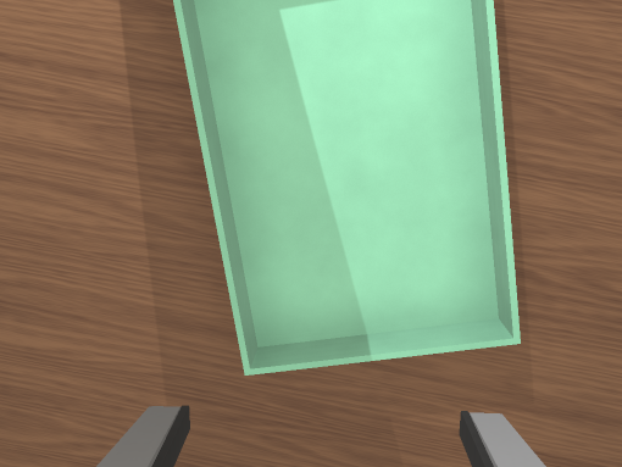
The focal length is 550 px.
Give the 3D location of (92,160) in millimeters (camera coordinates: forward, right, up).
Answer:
(419, -166, 56)

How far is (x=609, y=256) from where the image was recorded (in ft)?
1.354

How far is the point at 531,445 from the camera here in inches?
17.73

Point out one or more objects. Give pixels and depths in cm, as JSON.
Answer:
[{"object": "tray", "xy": [350, 143], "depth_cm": 40.2}]

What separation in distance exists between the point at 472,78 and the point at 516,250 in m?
0.132

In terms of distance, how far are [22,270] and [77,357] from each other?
0.275 feet

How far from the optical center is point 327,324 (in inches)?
17.10

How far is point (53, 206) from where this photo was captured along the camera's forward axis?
429 millimetres

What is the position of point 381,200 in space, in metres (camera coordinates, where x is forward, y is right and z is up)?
(0.410, 0.052, 0.025)

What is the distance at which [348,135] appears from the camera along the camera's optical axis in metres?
0.401

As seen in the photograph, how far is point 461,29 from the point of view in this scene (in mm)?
381

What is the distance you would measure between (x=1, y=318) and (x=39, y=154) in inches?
5.58

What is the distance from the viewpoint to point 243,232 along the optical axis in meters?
0.422

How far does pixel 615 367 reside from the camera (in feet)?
1.416

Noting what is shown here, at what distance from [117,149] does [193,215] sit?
7.5cm
